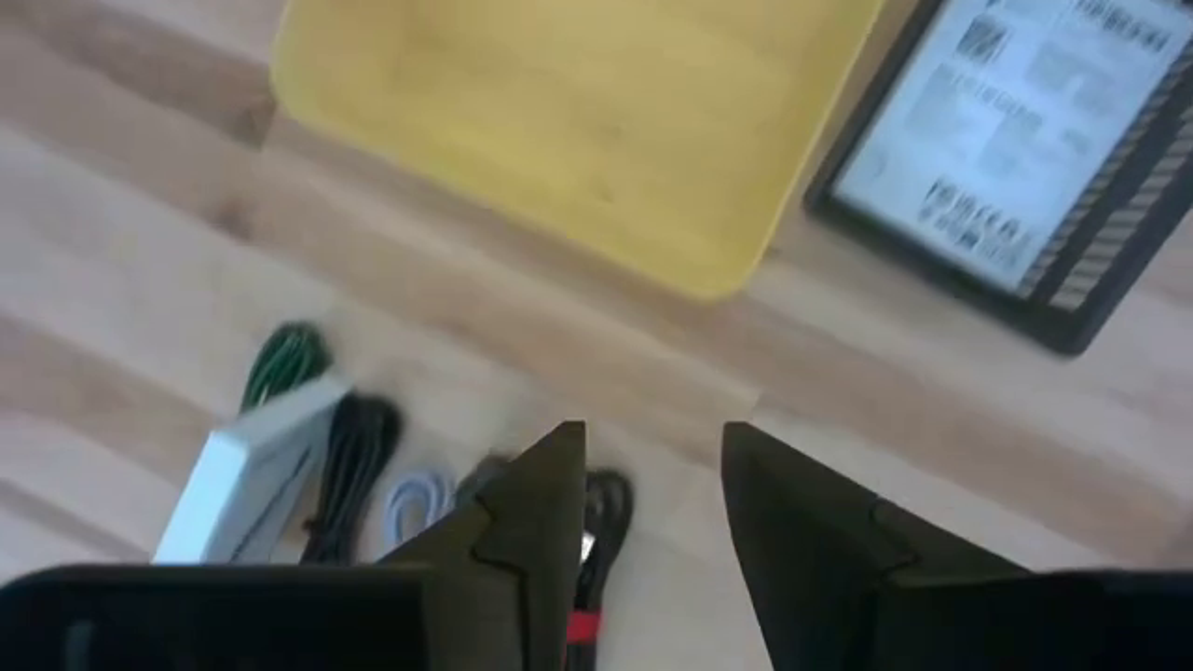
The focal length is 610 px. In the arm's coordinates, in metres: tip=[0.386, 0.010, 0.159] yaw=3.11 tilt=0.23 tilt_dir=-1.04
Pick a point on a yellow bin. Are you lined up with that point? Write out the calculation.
Yellow bin: at (616, 118)
Where the gripper would land: (669, 318)
Gap right in the picture ≈ -0.026 m
Gap up in the picture ≈ 0.089 m
Picture right, in the arm's axes = (cos(yaw), sin(yaw)) = (cos(3.11), sin(3.11)) = (-1.000, 0.032)
Picture up, in the arm's axes = (-sin(yaw), cos(yaw)) = (-0.032, -1.000)
Move = gap right · picture right + gap up · picture up = -0.026 · (-1.000, 0.032) + 0.089 · (-0.032, -1.000) = (0.023, -0.090) m
Target = tip + move = (0.386, 0.010) + (0.023, -0.090) = (0.409, -0.080) m
Length of the move = √(0.023² + (-0.090)²) = 0.093 m
Lined up (within 0.02 m)? 0.093 ≥ 0.02, so no
